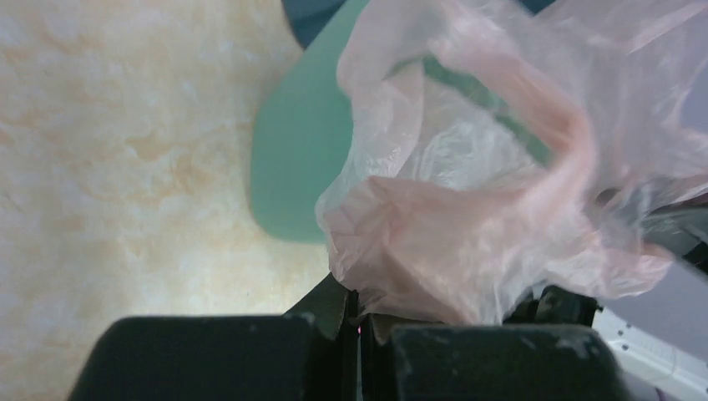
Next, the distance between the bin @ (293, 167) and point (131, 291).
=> They're about 19.4 centimetres apart.
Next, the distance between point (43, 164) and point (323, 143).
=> They're about 24.9 centimetres apart.
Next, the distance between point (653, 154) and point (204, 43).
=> They're about 44.5 centimetres apart.
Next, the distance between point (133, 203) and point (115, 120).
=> They're about 8.3 centimetres apart.
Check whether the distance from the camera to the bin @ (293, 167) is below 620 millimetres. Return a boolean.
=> True
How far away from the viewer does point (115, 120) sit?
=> Looks like 34.8 centimetres.
